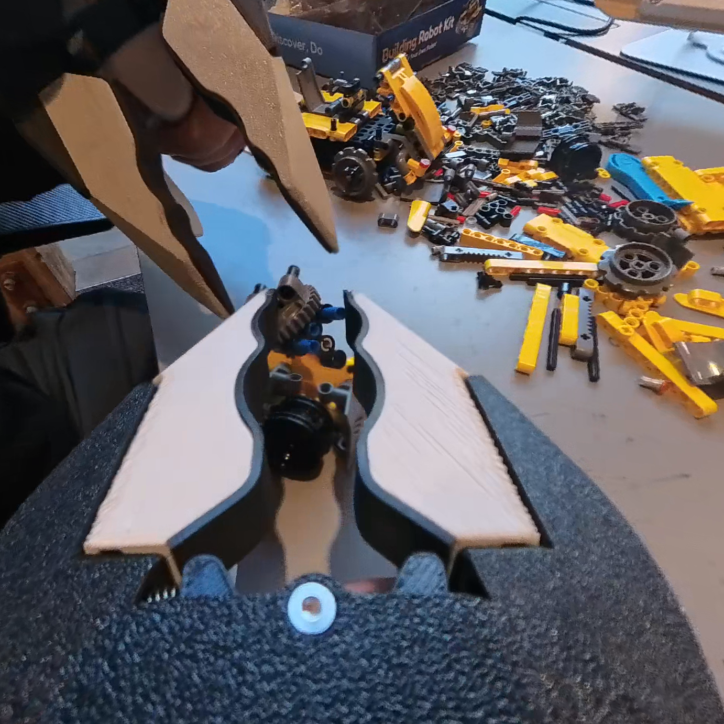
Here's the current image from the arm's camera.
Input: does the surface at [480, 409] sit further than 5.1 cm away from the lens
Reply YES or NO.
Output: YES
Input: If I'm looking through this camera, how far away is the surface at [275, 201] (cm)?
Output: about 34.2 cm
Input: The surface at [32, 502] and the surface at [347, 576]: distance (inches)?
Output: about 5.5 in
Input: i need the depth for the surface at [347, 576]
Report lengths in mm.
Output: about 179 mm
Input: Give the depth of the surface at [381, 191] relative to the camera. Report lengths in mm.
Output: about 346 mm
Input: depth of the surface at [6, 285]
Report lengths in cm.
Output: about 101.7 cm
